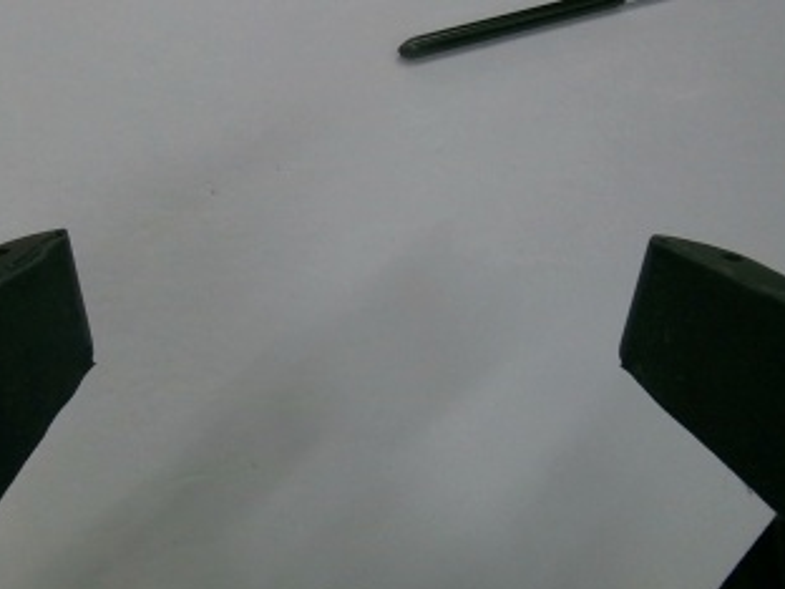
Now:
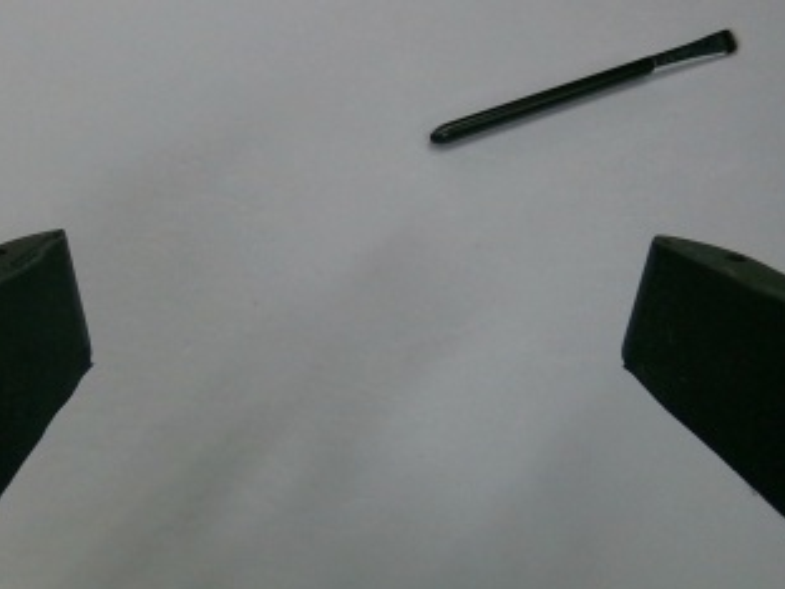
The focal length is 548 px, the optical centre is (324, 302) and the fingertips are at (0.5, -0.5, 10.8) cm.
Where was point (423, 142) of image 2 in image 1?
[392, 54]
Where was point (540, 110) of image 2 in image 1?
[513, 31]
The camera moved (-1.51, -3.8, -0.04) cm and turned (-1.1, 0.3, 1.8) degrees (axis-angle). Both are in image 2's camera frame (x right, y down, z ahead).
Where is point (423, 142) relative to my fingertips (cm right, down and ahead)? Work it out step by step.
Match in image 1: (392, 54)
Lens distortion: small
Corrected for the turn = (392, 54) rotated by (1.1, -0.3, -1.8) degrees = (382, 39)
Disparity in y = 39 − 142 = -103 px
Pixels from centre = 39 − 302 = -263 px
Depth = (focal length × move down − pixels from centre × move ahead) / disparity = (548 × (-3.8) − (-263) × (-0.04)) / (-103) = (-2082.4 − 10.52) / (-103) = -2092.92 / (-103) = 20.3 cm
Right of the camera = (x − centre x) × depth / focal length = (423 − 324) × 20.3 / 548 = 3.7 cm
Down from the camera = (y − centre y) × depth / focal length = (142 − 302) × 20.3 / 548 = -5.9 cm
Offset = (right, down, depth) − fingertips = (3.7, -5.9, 20.3) − (0.5, -0.5, 10.8) = (3.2, -5.4, 9.5) cm
Between the fingers? no
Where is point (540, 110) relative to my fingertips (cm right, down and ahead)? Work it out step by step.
Match in image 1: (513, 31)
Lens distortion: small
Corrected for the turn = (513, 31) rotated by (1.1, -0.3, -1.8) degrees = (503, 12)
Disparity in y = 12 − 110 = -98 px
Pixels from centre = 12 − 302 = -290 px
Depth = (focal length × move down − pixels from centre × move ahead) / disparity = (548 × (-3.8) − (-290) × (-0.04)) / (-98) = (-2082.4 − 11.6) / (-98) = -2094 / (-98) = 21.4 cm
Right of the camera = (x − centre x) × depth / focal length = (540 − 324) × 21.4 / 548 = 8.4 cm
Down from the camera = (y − centre y) × depth / focal length = (110 − 302) × 21.4 / 548 = -7.5 cm
Offset = (right, down, depth) − fingertips = (8.4, -7.5, 21.4) − (0.5, -0.5, 10.8) = (7.9, -7.0, 10.6) cm
Between the fingers? no
